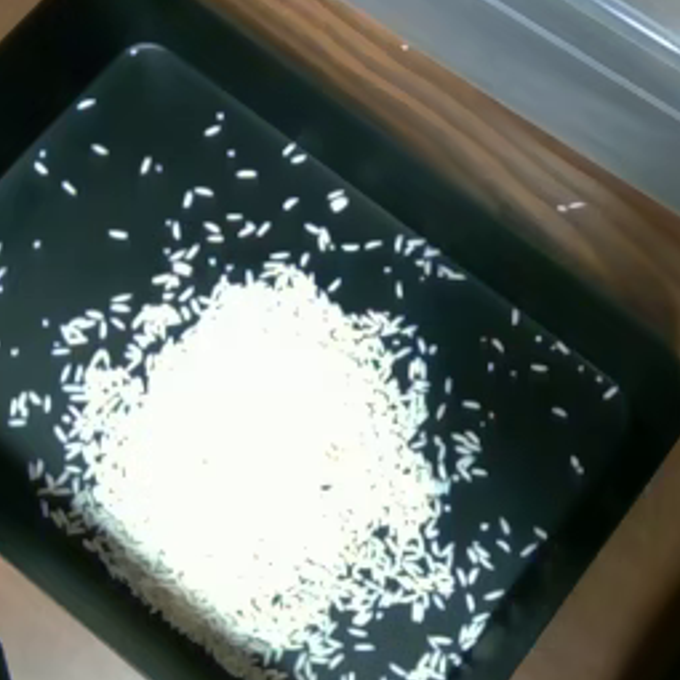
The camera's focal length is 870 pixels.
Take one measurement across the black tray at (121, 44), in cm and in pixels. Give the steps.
Physical span ≈ 19.7 cm
Edges: (50, 592), (410, 157)
Span in pixels = √((410 − 50)² + (592 − 157)²) = 565 px
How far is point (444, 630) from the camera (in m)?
0.306
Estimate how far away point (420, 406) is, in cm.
32.2
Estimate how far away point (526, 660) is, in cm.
30.6
